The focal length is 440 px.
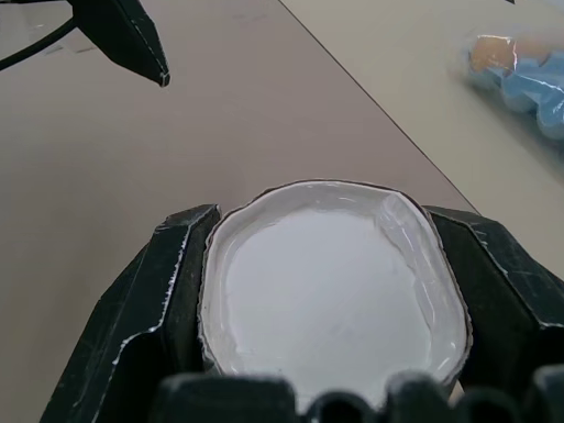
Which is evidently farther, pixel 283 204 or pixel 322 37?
pixel 322 37

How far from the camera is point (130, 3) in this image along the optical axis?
146 mm

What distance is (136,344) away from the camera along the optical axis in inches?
2.32

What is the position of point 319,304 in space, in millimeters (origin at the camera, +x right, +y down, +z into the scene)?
(7, 17, 78)

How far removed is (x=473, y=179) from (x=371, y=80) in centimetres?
15.5

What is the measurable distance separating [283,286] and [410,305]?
2.3cm

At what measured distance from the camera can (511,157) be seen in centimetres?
37.3

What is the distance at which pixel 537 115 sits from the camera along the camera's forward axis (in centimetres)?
37.7

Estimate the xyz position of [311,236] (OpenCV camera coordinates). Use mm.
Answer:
(6, 5, 88)

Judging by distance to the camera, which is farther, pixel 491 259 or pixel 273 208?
pixel 273 208

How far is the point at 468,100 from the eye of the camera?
430 mm

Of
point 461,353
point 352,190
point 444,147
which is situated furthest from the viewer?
point 444,147

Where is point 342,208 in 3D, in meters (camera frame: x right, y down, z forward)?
(0.013, -0.001, 0.092)

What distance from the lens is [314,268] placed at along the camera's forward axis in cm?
8.2

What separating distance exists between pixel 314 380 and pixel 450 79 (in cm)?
45.3

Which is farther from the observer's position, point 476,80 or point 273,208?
point 476,80

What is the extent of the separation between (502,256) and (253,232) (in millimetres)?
46

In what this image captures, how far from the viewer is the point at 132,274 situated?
69 millimetres

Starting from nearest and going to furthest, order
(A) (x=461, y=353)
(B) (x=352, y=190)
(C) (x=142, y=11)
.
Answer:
(A) (x=461, y=353), (B) (x=352, y=190), (C) (x=142, y=11)

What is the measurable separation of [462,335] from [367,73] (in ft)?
1.376

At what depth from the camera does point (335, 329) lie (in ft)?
0.245

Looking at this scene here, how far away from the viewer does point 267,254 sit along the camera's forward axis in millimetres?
85

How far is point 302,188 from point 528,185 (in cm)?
32.5
